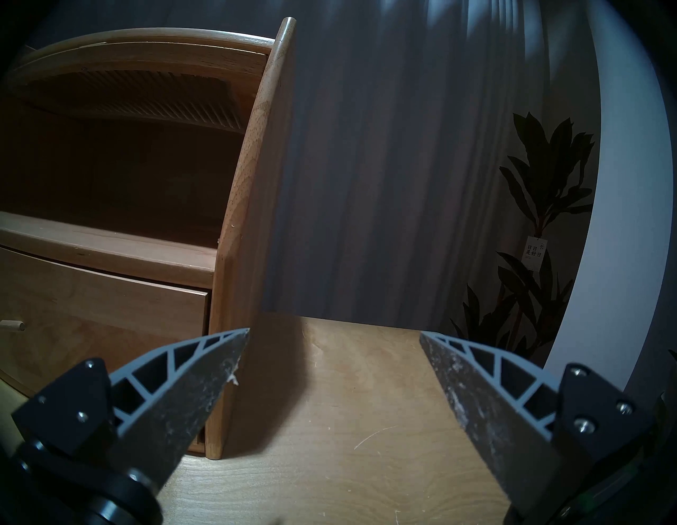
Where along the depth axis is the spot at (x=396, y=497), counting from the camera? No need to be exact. 8 in or so.
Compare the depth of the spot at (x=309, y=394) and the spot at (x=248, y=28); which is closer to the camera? The nearer one is the spot at (x=309, y=394).
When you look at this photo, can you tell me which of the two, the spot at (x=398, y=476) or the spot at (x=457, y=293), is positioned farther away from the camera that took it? That would be the spot at (x=457, y=293).
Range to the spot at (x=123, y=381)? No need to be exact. Close to 2 in.
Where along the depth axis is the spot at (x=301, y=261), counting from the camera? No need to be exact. About 43 in from the camera.
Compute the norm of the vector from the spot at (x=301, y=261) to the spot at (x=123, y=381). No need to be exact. About 41 in.
